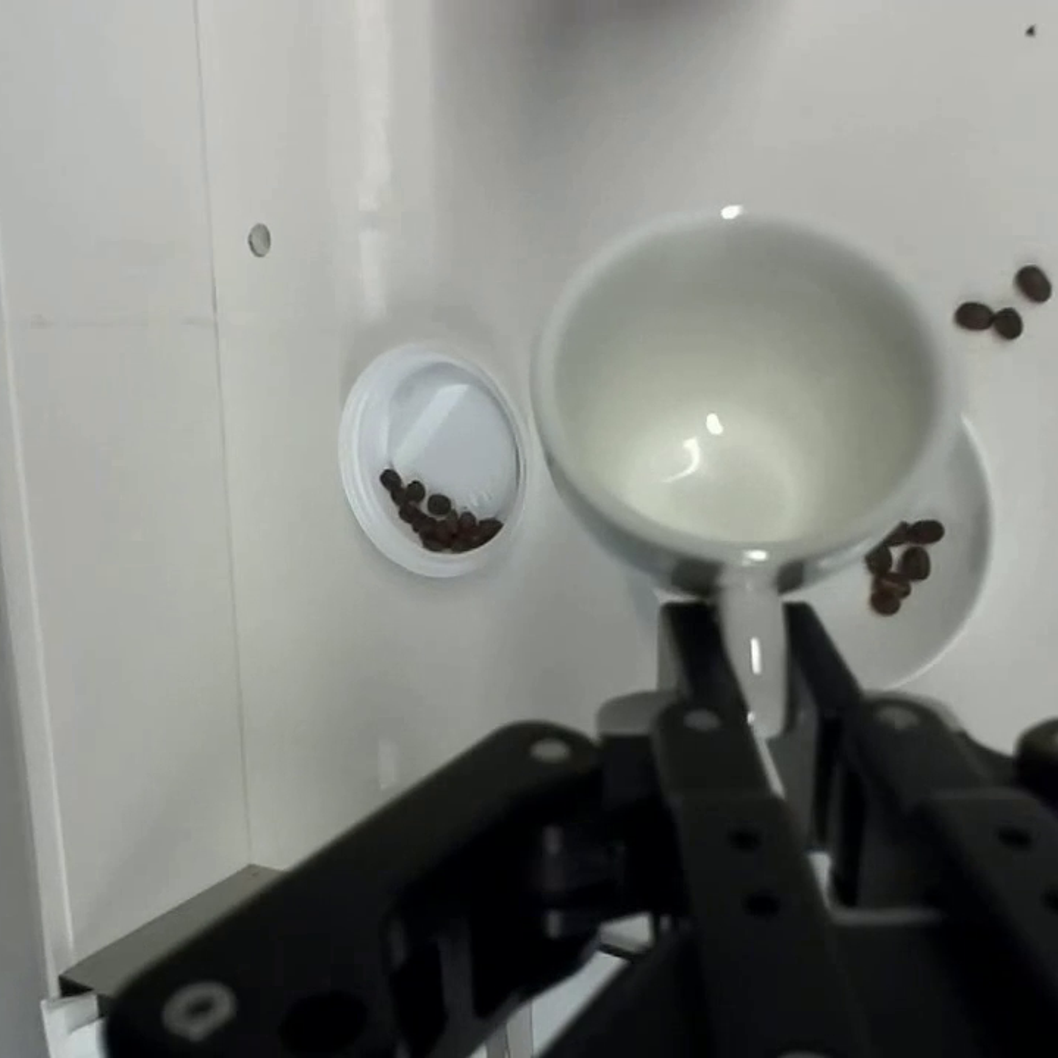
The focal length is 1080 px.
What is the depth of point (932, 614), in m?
0.34
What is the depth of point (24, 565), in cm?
44.9
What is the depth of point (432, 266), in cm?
42.6
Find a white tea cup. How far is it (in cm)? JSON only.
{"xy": [739, 366], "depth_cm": 18.5}
